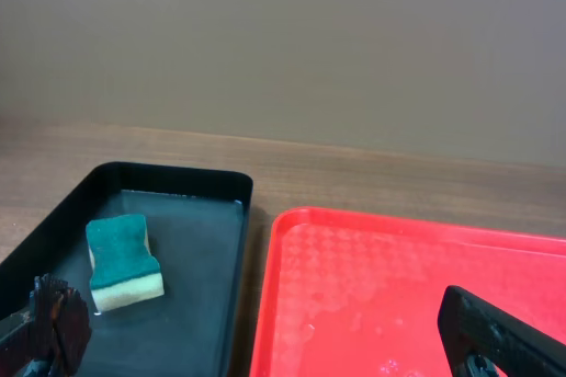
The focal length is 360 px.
the sponge distance to camera ... 0.279 m
the sponge breadth ... 0.045 m
the black tray z-depth ... 0.271 m
